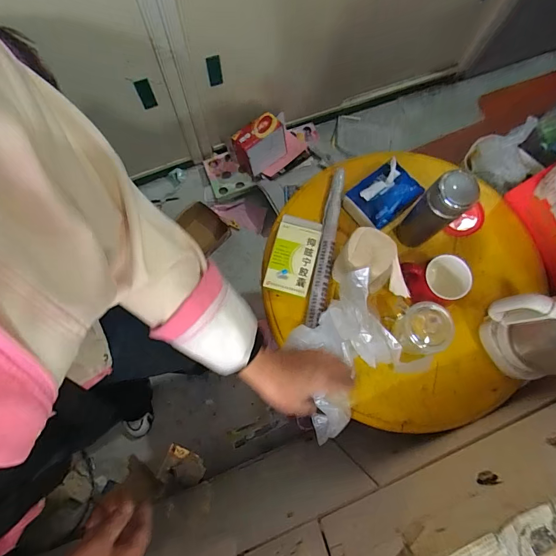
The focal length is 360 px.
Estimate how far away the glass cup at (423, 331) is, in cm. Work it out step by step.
Opposite edges: (391, 328), (454, 328)
Actual span ~ 11.6 cm
Span in pixels = 454 - 391 = 63 px
Distance from the camera = focal length * actual span / span in pixels = 360 * 11.6 / 63 = 66.3 cm
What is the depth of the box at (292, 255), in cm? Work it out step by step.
Opposite edges: (303, 219), (284, 293)
Actual span ~ 15.6 cm
Span in pixels = sqrt((303 - 284)**2 + (293 - 219)**2) = 76 px
Distance from the camera = focal length * actual span / span in pixels = 360 * 15.6 / 76 = 73.9 cm
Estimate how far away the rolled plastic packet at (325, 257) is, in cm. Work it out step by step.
Opposite edges: (340, 167), (312, 327)
Actual span ~ 33.1 cm
Span in pixels = sqrt((340 - 312)**2 + (327 - 167)**2) = 162 px
Distance from the camera = focal length * actual span / span in pixels = 360 * 33.1 / 162 = 73.6 cm
